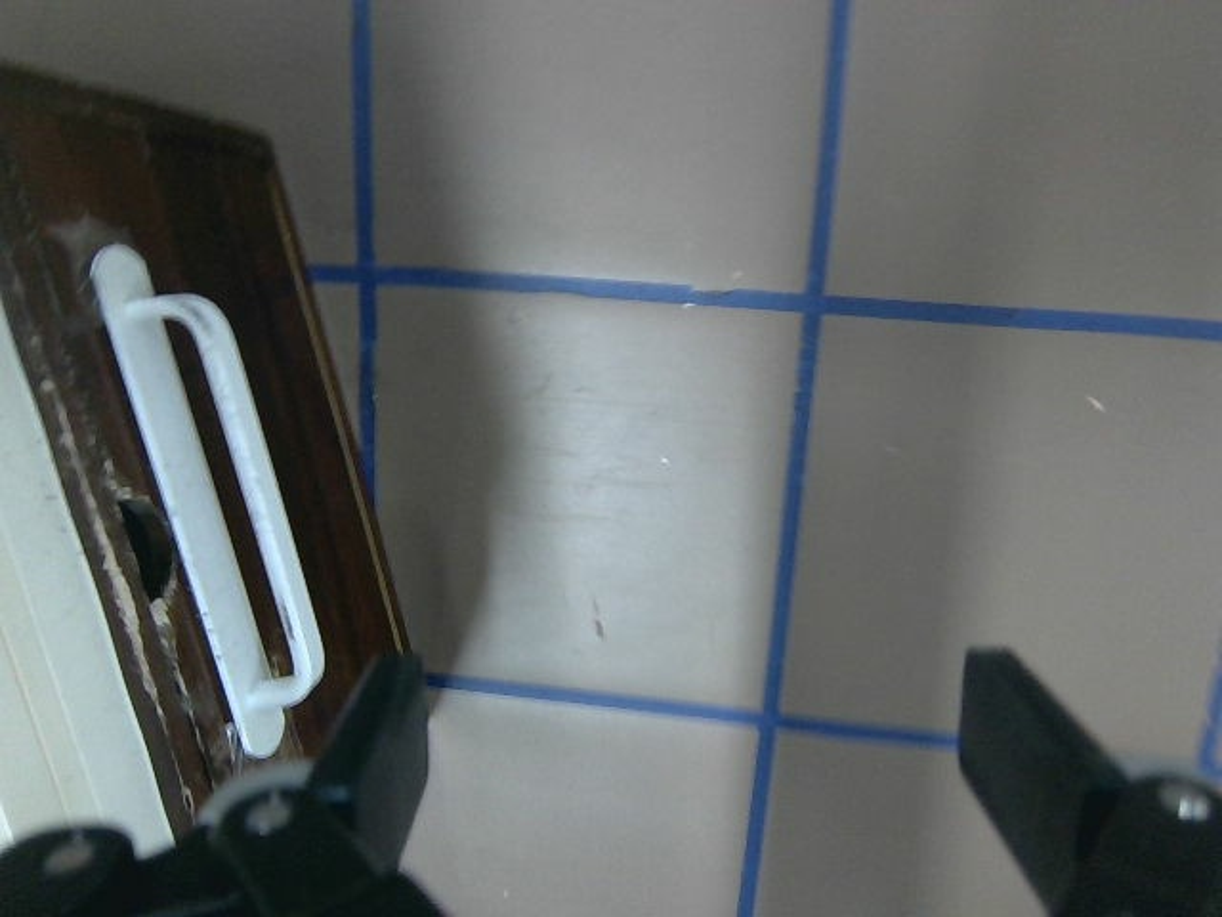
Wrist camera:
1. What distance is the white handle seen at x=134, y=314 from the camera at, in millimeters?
329 millimeters or so.
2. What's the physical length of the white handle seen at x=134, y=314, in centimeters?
Estimated 16.6 centimeters.
